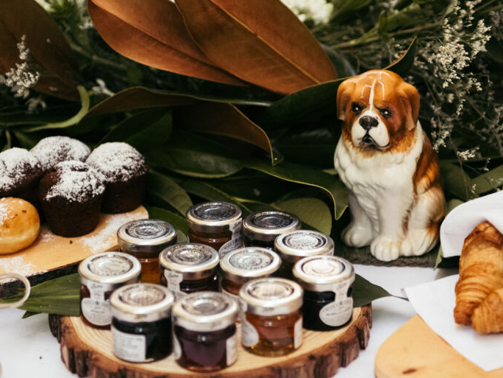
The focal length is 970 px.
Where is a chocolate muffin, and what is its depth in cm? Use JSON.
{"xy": [72, 198], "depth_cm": 77.8}
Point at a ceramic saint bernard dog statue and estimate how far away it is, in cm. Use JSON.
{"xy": [387, 166], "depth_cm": 78.6}
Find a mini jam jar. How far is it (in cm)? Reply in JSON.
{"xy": [141, 322], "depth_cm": 61.4}
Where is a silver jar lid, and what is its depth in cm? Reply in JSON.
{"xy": [205, 312], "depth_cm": 61.2}
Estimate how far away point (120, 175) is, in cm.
82.4
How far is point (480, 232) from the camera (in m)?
0.724
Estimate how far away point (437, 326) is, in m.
0.686
